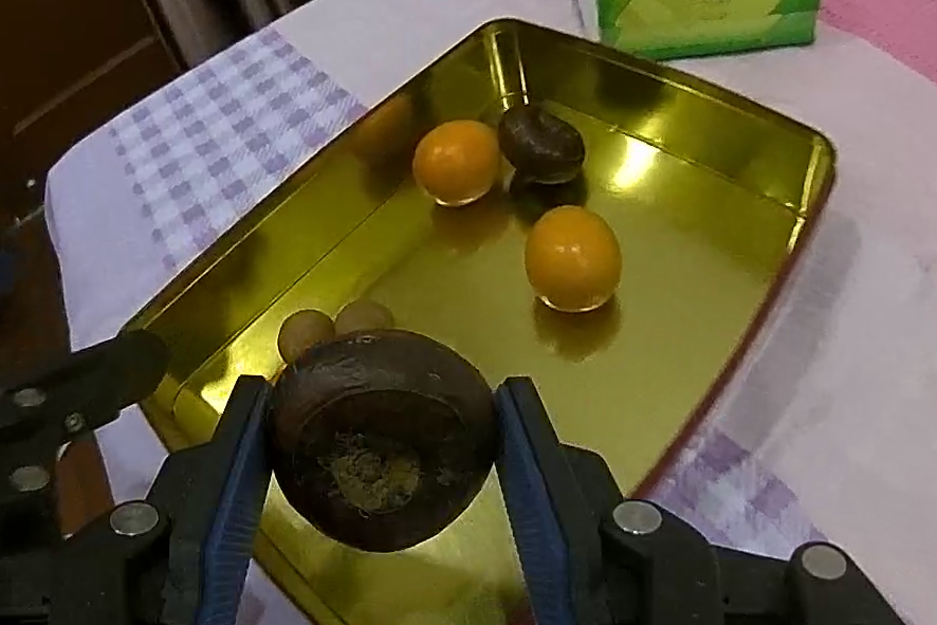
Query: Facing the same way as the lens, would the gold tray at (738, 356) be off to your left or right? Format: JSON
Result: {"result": "right"}
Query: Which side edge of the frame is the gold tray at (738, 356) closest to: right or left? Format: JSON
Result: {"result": "right"}
